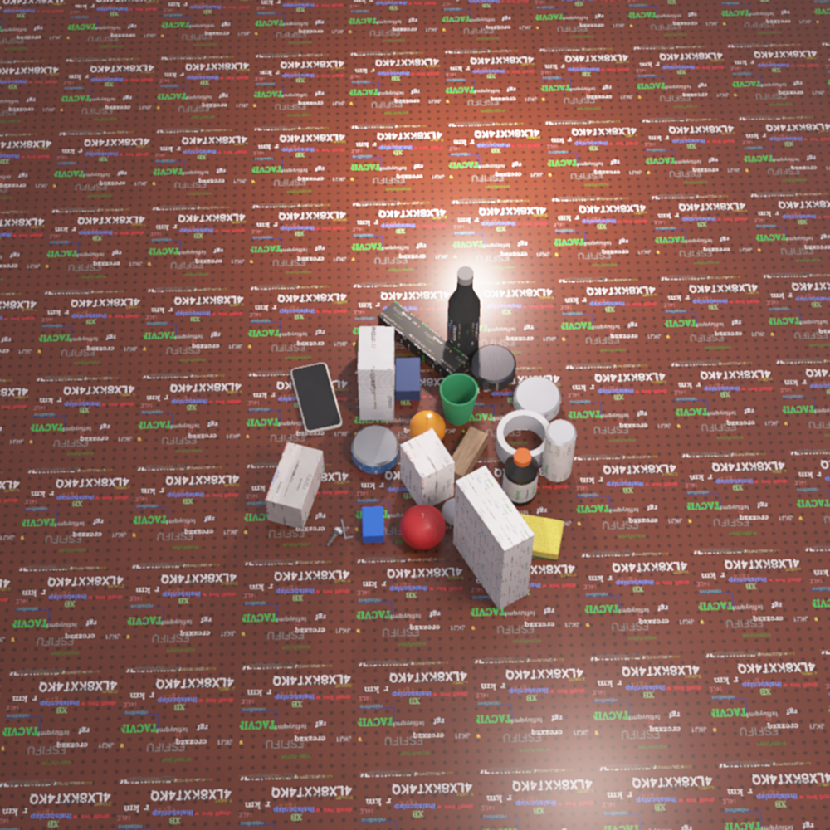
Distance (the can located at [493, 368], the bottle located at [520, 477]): 0.27 meters
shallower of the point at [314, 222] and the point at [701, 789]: The point at [701, 789]
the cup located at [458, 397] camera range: 3.40 meters
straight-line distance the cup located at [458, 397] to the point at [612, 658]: 0.57 meters
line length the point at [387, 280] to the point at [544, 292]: 0.30 meters
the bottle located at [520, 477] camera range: 3.23 meters
